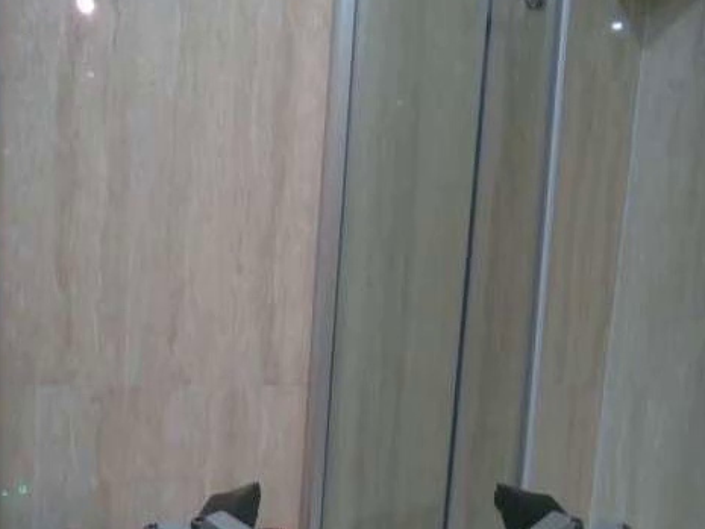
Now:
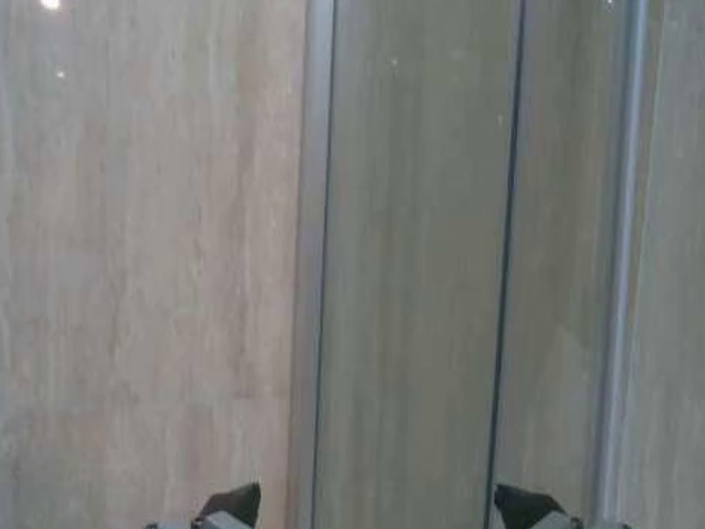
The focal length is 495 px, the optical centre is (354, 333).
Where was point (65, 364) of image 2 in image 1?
[138, 351]
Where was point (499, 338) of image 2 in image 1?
[461, 343]
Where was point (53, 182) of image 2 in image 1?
[134, 212]
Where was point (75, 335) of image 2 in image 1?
[145, 330]
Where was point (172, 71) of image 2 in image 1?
[223, 128]
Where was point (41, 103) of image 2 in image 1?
[127, 153]
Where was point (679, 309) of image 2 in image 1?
[648, 328]
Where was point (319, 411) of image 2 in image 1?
[331, 399]
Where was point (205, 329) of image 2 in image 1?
[243, 329]
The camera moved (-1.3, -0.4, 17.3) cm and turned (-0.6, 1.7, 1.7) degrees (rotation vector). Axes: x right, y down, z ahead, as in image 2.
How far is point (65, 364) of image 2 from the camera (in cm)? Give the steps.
Match in image 1: (138, 351)
Lens distortion: small
With the camera's turn undone = (138, 351) rotated by (0.6, -1.7, -1.7) degrees = (121, 353)
Shift in x = 121 - 65 = 56 px
Pixels from centre = 121 - 354 = -233 px
Depth = (focal length * move right - pixels from centre * move ahead) / shift = (495 * (-1.3) - (-233) * 17.3) / 56 = (-643.5 - (-4030.9)) / 56 = 3387.4 / 56 = 60.5 cm
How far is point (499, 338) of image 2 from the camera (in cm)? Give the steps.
Match in image 1: (461, 343)
Lens distortion: small
With the camera's turn undone = (461, 343) rotated by (0.6, -1.7, -1.7) degrees = (446, 335)
Shift in x = 446 - 499 = -53 px
Pixels from centre = 446 - 354 = 92 px
Depth = (focal length * move right - pixels from centre * move ahead) / shift = (495 * (-1.3) - 92 * 17.3) / (-53) = (-643.5 - 1591.6) / (-53) = -2235.1 / (-53) = 42.2 cm
